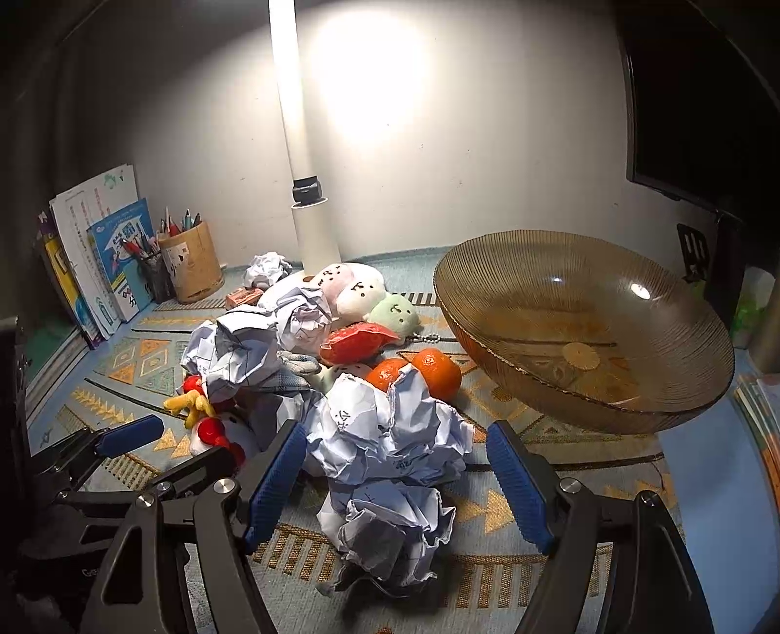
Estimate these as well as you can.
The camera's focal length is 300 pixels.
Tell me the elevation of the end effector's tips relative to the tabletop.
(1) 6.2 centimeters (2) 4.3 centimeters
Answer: 1
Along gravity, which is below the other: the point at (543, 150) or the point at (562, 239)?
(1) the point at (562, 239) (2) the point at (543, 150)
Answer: 1
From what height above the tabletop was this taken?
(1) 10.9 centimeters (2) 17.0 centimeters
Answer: 2
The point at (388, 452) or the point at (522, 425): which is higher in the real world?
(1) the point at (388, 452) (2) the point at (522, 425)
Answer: 1
